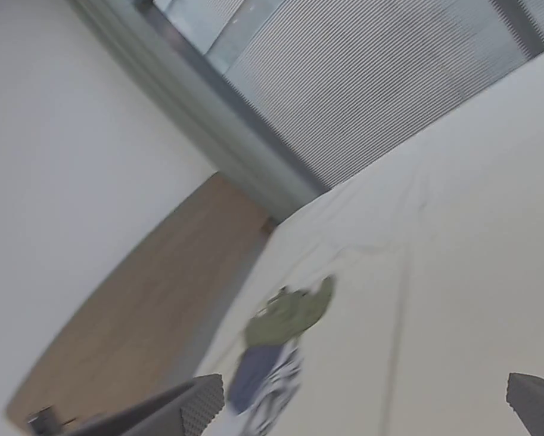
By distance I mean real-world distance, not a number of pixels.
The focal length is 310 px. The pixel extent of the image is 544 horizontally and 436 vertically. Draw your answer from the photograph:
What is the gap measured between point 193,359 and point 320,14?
166.0 cm

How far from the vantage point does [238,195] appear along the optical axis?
1.78 m

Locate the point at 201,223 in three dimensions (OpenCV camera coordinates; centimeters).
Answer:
(-35.3, 2.6, 157.1)

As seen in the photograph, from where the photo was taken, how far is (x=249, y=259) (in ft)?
5.26

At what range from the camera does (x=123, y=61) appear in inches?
68.45

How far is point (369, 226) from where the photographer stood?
0.85 metres

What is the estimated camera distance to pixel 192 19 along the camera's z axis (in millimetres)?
1691

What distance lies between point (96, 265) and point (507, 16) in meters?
2.02

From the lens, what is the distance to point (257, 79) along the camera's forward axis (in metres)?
1.74

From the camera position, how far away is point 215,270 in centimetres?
147.9

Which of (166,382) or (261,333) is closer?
(261,333)

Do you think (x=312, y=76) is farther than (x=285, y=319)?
Yes

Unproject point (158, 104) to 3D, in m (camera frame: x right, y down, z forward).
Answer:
(-0.689, -0.657, 1.801)

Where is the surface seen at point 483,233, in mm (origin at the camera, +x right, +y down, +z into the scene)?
(358, 26, 445)

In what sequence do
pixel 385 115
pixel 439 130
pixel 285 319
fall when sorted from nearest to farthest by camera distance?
pixel 285 319 → pixel 439 130 → pixel 385 115

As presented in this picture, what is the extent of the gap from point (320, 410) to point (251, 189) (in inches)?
57.38

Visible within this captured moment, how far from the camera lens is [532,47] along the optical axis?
2.996 ft

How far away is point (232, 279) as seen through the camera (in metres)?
1.50

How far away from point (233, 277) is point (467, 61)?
4.973ft

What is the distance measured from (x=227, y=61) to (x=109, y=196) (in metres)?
0.99

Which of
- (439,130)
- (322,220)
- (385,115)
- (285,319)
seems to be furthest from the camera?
(385,115)

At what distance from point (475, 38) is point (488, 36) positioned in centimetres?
6.6
